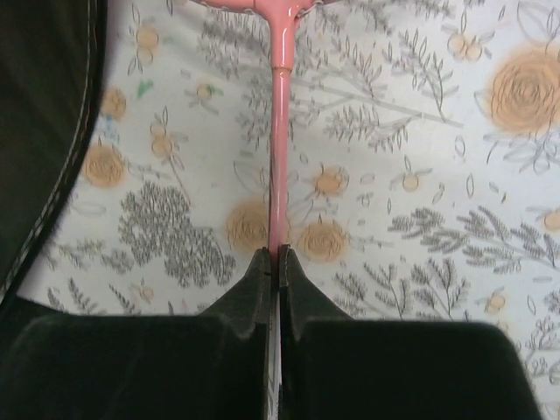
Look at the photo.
Q1. Need the farther of the point at (208, 81) and the point at (66, 391) from the camera.
A1. the point at (208, 81)

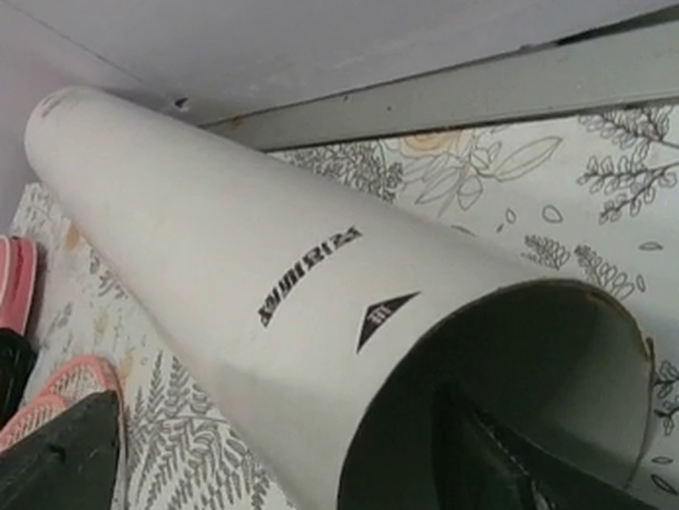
Q2. Need the farther of the point at (87, 326) and the point at (626, 393) from the camera.
A2. the point at (87, 326)

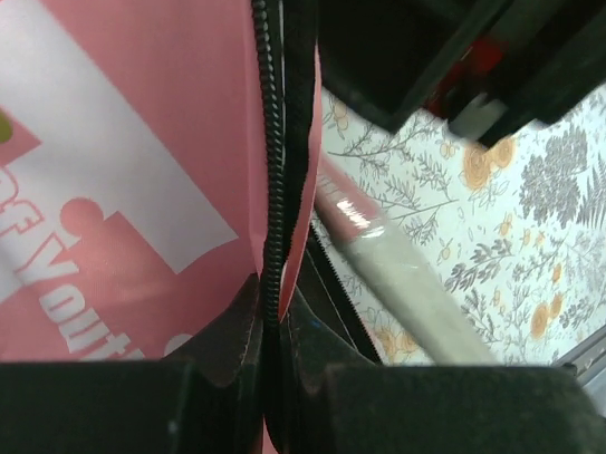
Q3. Need the farther of the point at (441, 168) and the point at (119, 368) from the camera.
A3. the point at (441, 168)

